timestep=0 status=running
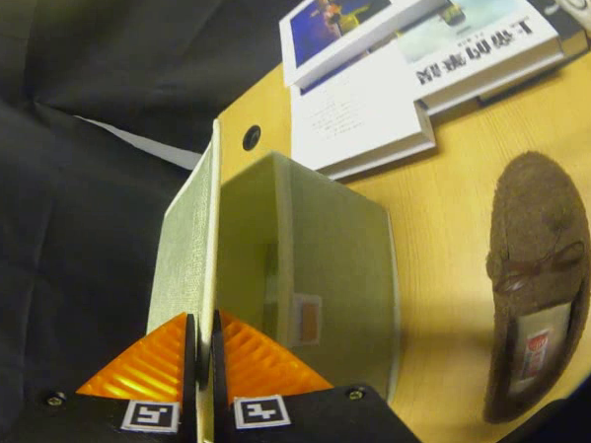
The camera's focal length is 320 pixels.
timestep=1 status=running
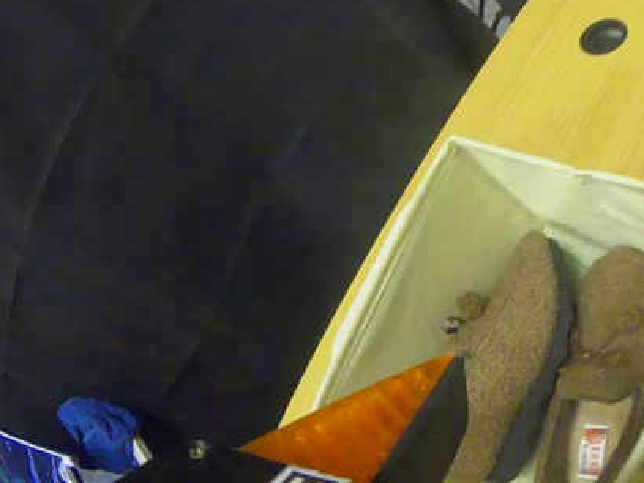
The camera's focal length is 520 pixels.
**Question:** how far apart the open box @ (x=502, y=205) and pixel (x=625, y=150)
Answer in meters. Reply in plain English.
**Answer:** The open box @ (x=502, y=205) and pixel (x=625, y=150) sit about 0.155 m from each other.

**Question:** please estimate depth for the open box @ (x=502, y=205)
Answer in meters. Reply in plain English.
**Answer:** The open box @ (x=502, y=205) appears at a camera distance of 0.360 m.

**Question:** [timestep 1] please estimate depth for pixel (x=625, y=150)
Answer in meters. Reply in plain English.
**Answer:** The picture puts pixel (x=625, y=150) at a depth of 0.397 m.

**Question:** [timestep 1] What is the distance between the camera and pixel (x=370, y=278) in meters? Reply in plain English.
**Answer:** Measured from the camera, pixel (x=370, y=278) is 0.319 m away.

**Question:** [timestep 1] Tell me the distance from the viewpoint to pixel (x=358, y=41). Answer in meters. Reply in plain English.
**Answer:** In camera coordinates, pixel (x=358, y=41) has a depth of 0.818 m.

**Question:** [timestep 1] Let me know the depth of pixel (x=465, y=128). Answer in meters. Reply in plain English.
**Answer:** Pixel (x=465, y=128) is at a depth of 0.567 m.

